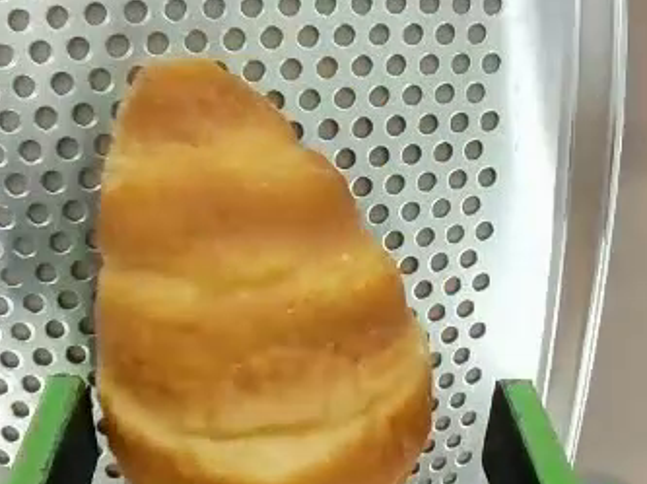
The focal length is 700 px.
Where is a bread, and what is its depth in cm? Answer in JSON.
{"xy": [247, 337], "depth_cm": 11.8}
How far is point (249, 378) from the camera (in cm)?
11.7
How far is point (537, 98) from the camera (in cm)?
16.4
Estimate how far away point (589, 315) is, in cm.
17.3
